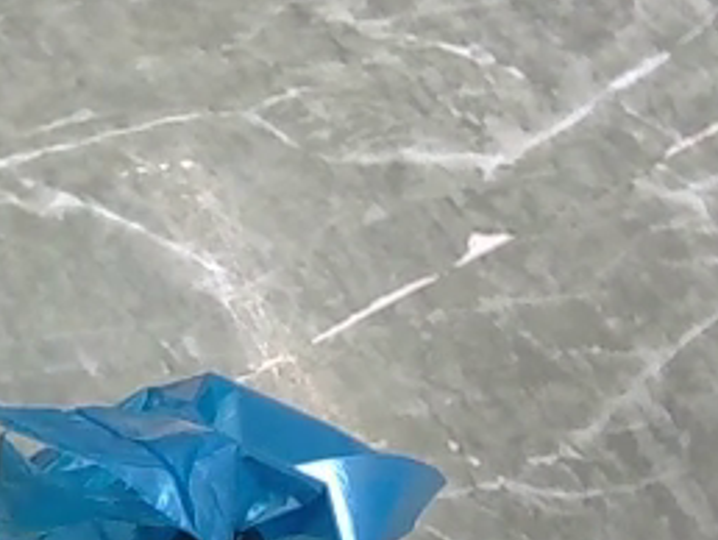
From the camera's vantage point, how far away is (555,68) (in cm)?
52.2

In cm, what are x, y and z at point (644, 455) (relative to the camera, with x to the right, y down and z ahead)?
(11.8, 7.7, 46.0)

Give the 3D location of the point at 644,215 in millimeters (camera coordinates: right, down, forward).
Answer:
(123, -22, 498)

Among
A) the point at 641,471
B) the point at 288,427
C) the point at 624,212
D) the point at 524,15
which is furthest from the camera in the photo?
the point at 524,15

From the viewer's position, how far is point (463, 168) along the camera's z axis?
504 millimetres

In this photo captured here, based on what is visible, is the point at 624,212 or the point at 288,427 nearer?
the point at 288,427

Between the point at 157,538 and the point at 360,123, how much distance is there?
389mm

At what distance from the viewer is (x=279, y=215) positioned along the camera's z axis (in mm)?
494

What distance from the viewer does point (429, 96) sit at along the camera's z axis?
20.32 inches

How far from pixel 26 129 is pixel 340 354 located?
0.181 m

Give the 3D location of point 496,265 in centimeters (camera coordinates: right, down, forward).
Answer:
(5.9, -0.1, 48.8)

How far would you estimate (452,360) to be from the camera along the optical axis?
1.549ft

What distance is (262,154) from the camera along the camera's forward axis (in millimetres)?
504

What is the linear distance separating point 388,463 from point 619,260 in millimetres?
347

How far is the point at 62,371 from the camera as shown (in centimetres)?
46.7

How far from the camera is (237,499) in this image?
0.138 metres

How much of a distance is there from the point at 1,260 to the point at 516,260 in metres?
0.228

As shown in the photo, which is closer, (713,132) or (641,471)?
(641,471)

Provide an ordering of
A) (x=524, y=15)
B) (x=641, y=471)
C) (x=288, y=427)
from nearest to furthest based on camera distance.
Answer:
(x=288, y=427)
(x=641, y=471)
(x=524, y=15)

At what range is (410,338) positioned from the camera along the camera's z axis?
47.5 cm

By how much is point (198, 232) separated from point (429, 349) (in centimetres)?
11.5
